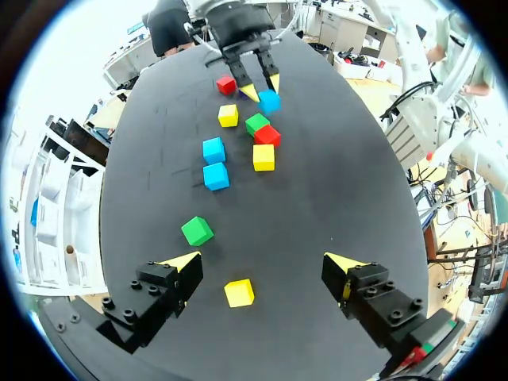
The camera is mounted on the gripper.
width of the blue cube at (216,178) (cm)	3.5
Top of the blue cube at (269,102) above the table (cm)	5.0
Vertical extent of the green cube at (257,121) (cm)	3.0
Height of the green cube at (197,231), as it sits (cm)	2.9
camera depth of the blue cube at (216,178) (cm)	23.2
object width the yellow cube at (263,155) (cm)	3.0
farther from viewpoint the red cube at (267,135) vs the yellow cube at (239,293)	red cube
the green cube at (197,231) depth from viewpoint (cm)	21.1
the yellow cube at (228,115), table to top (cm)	3.1
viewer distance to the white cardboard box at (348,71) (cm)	125.4
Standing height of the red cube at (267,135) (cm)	3.0
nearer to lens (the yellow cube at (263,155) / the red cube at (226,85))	yellow cube
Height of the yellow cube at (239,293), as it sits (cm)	3.1
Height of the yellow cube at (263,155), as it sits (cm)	3.0
